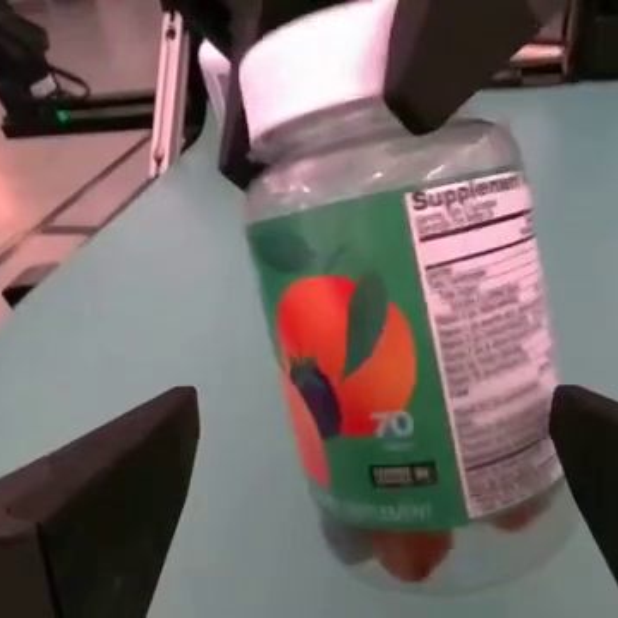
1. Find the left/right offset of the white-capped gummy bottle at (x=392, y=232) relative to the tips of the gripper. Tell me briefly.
Estimate: 0.2 cm right.
